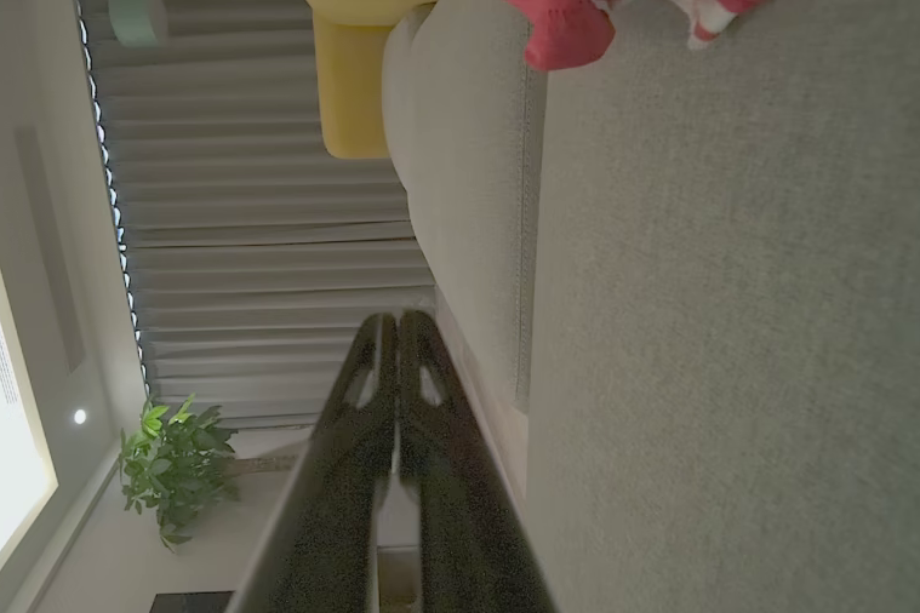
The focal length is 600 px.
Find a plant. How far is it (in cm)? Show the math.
Pixel: (178, 454)
Opposite edges: (121, 482), (229, 467)
Apparent span = √((229 - 121)² + (482 - 467)²) = 109 px
True span ≈ 58.7 cm
Distance from the camera = focal length · true span / apparent span = 600 · 58.7 / 109 = 323.1 cm
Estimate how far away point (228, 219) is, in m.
3.73
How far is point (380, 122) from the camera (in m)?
2.78
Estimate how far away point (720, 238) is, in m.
0.18
